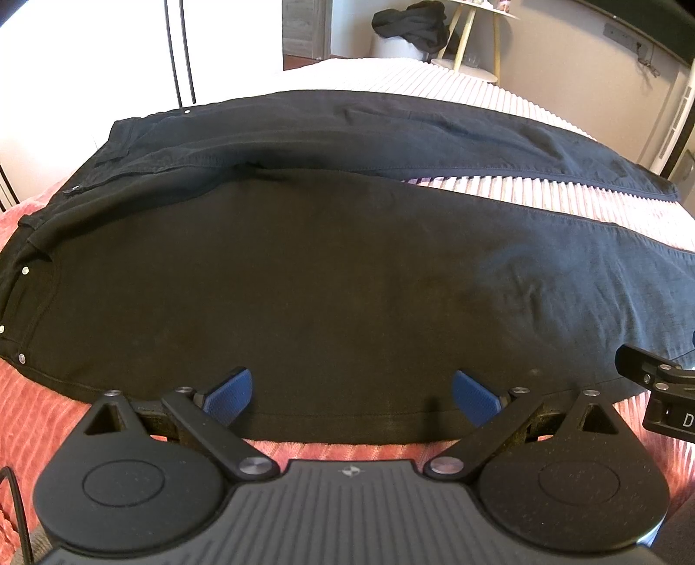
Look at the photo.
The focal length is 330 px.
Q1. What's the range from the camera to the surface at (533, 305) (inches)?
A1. 8.5 inches

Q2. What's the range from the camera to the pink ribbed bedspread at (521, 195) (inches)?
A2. 11.3 inches

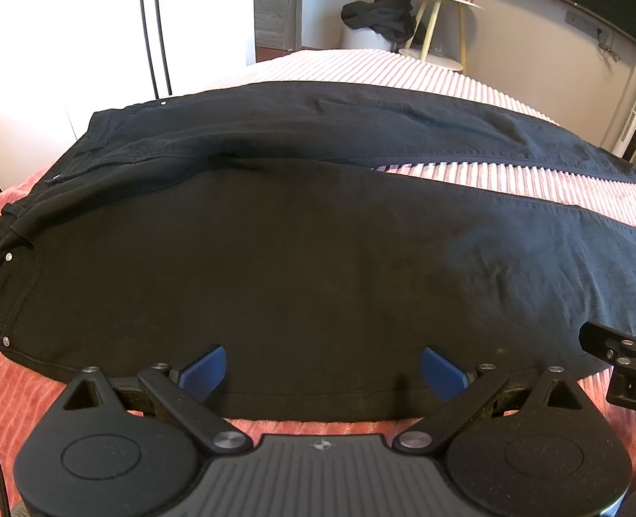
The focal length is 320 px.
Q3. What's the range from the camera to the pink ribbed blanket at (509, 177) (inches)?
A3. 11.9 inches

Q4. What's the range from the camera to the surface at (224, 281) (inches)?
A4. 8.5 inches

